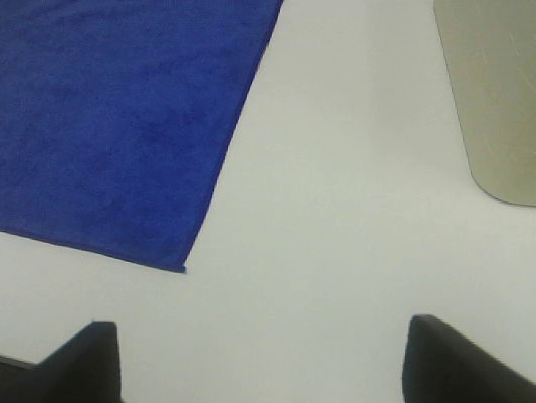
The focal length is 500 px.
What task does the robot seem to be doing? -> Handling or folding a cloth
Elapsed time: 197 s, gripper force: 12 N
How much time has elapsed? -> 197 s
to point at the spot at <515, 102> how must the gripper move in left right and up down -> Right 7.3 in / up 1.0 in.
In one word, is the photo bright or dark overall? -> Bright
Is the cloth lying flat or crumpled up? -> Lying flat
